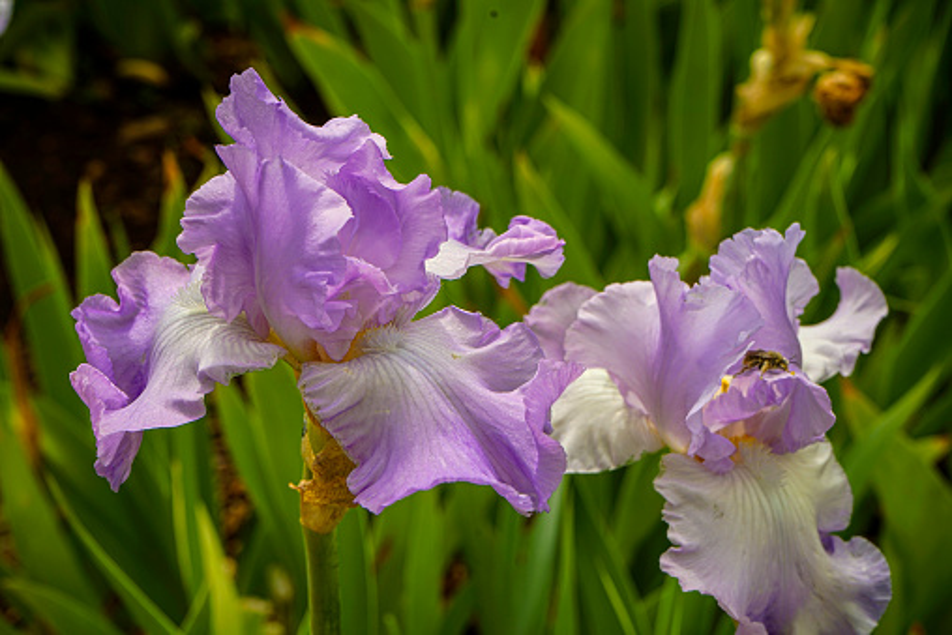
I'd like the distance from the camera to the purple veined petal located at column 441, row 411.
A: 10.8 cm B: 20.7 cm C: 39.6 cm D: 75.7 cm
C
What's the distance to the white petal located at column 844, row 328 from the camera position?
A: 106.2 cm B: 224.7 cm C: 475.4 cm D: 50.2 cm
D
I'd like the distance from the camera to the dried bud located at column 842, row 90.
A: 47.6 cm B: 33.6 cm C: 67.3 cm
C
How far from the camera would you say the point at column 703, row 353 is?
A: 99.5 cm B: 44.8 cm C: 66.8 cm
B
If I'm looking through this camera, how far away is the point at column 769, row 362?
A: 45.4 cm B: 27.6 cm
A
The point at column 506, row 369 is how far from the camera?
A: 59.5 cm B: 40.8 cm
B
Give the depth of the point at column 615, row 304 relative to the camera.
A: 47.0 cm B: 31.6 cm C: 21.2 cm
A
